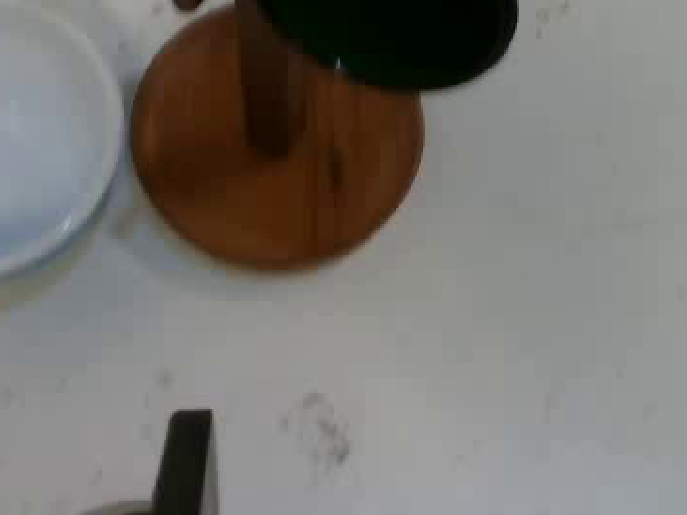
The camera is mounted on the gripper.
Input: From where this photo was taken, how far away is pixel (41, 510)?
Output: Maybe 53.7 cm.
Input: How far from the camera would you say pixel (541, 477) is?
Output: I'd estimate 54.6 cm.
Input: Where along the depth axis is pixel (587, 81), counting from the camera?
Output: 62.1 cm, roughly.
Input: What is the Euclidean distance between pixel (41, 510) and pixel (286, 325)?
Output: Straight line: 14.4 cm.
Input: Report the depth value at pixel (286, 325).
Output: Maybe 57.0 cm.
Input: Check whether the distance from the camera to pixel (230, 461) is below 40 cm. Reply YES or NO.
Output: NO
